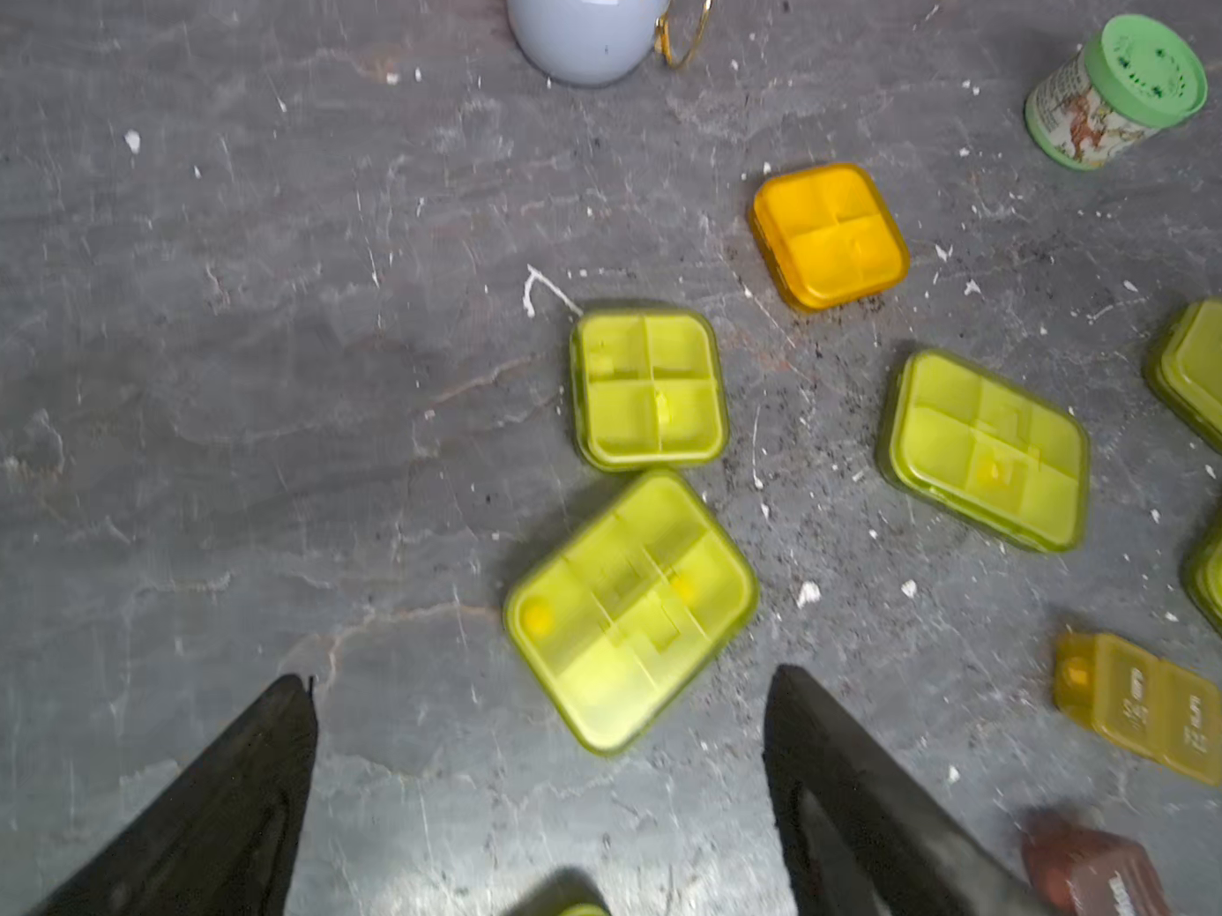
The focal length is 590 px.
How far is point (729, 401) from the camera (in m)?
0.289
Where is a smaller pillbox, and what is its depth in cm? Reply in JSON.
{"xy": [650, 391], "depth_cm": 26.2}
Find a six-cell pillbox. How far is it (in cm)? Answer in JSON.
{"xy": [631, 608], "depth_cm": 23.2}
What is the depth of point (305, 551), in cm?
24.0
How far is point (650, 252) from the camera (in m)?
0.308
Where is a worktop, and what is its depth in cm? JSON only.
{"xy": [63, 331], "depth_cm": 25.1}
